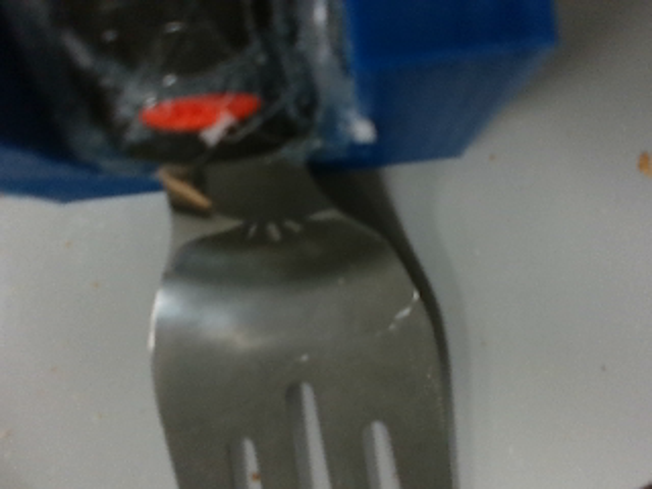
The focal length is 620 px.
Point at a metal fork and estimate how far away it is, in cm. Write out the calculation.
Location: (288, 300)
Edges: (153, 339), (427, 321)
Span in the image = √((427 - 153)² + (339 - 321)²) = 275 px
Real span ≈ 3.9 cm
Depth = focal length · real span / span in the image = 620 · 3.9 / 275 = 8.8 cm
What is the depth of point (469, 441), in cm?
9.8
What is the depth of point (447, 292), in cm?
9.2
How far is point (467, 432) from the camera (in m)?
0.098
